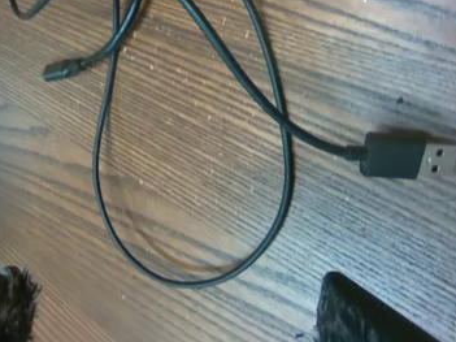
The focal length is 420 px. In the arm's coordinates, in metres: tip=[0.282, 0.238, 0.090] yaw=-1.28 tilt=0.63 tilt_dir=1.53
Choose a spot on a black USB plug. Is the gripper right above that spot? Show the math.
Black USB plug: at (412, 156)
Spot straight below the gripper: (320, 174)
Offset right in the picture: about 0.034 m
Offset up in the picture: about 0.017 m
Picture right, in the arm's axes = (cos(yaw), sin(yaw)) = (cos(-1.28), sin(-1.28)) = (0.287, -0.958)
Picture up, in the arm's axes = (-sin(yaw), cos(yaw)) = (0.958, 0.287)
Move = offset right * picture right + offset up * picture up = 0.034 * (0.287, -0.958) + 0.017 * (0.958, 0.287) = (0.026, -0.028) m
Goal = tip + move = (0.282, 0.238) + (0.026, -0.028) = (0.308, 0.210) m
Length of the move = sqrt(0.026^2 + (-0.028)^2) = 0.038 m
Lined up (within 0.02 m)? 0.038 >= 0.02, so no
